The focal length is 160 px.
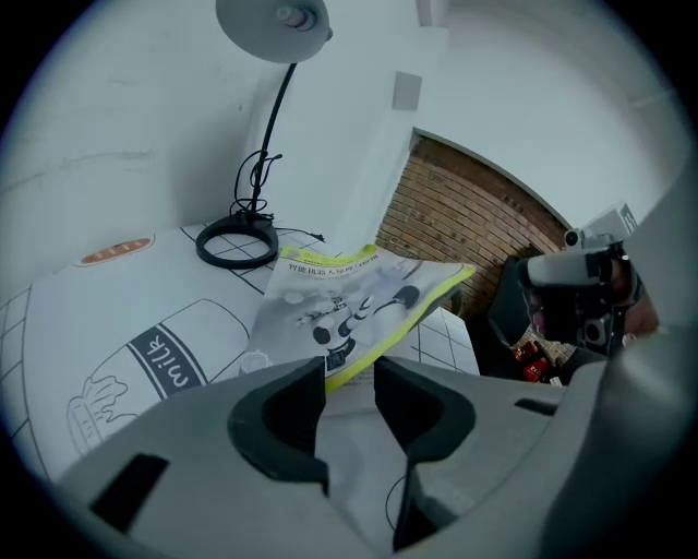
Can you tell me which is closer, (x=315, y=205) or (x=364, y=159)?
(x=315, y=205)

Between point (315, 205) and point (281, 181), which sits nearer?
point (281, 181)

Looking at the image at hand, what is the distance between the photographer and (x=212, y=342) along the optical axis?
12.2cm

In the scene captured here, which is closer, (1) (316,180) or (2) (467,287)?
(1) (316,180)

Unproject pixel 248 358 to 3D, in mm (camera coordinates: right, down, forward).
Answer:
(-88, 70, 120)

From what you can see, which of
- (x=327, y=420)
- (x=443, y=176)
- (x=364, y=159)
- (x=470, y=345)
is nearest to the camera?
(x=327, y=420)

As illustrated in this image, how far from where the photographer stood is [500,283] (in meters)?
0.867

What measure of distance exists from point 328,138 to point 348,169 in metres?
0.254

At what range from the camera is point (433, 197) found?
3.308 feet

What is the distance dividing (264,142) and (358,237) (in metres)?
0.875

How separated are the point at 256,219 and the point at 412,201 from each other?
107.1cm

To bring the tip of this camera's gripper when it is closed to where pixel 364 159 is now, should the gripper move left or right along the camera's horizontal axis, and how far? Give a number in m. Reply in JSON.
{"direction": "right", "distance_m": 0.076}

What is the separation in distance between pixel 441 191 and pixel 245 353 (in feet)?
4.240

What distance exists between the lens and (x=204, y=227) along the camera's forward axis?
264 mm

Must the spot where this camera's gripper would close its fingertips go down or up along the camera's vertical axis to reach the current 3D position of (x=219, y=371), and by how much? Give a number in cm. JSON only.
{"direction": "down", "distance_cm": 2.6}

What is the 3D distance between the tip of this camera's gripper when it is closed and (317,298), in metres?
0.119

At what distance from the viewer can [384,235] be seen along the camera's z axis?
1.231 metres

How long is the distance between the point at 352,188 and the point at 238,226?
769 millimetres

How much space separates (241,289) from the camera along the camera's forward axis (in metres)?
0.188

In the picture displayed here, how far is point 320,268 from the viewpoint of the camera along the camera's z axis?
275 millimetres

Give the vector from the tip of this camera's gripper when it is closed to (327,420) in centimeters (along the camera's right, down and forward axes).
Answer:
(-2.7, 6.6, 0.1)

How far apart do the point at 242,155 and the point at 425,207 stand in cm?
111.2

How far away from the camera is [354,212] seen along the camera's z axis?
103.0 centimetres

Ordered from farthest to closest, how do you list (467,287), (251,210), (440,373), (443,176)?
1. (467,287)
2. (443,176)
3. (251,210)
4. (440,373)

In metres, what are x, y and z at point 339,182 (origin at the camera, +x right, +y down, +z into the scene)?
(-0.050, -0.457, 0.733)

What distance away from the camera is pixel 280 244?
1.070ft

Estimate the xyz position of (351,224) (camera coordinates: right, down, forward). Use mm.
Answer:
(11, -353, 1067)
